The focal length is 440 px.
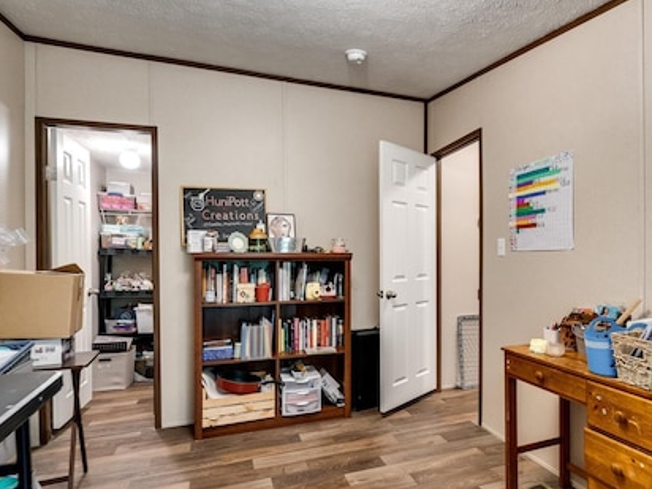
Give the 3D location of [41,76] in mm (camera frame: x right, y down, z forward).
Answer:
(-1773, -1059, 3122)

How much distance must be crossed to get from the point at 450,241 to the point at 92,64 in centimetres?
295

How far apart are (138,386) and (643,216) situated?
432 cm

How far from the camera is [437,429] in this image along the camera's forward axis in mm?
3018

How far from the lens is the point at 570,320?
2.02 metres

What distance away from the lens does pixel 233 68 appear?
11.1ft

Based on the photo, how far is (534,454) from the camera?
255 cm

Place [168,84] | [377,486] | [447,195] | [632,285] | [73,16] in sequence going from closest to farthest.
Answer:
[632,285] < [377,486] < [73,16] < [168,84] < [447,195]

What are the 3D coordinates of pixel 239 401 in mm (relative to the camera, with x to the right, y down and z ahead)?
(-575, 1086, 3131)

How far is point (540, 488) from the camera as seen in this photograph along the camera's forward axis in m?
2.22

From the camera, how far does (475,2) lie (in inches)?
89.0

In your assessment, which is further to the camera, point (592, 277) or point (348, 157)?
point (348, 157)

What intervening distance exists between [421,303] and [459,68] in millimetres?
1836

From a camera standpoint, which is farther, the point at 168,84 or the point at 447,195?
the point at 447,195

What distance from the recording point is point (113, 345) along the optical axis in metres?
4.33

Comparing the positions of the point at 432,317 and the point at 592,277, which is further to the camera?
the point at 432,317

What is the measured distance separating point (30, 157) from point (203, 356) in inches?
65.8

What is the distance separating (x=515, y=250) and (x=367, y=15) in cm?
165

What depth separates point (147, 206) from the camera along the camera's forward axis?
5.30m

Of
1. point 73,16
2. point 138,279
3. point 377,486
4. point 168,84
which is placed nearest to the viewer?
point 377,486

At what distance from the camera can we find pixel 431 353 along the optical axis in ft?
12.4

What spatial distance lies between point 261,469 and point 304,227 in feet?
5.71

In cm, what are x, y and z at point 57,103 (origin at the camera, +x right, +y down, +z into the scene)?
(-169, -90, 314)
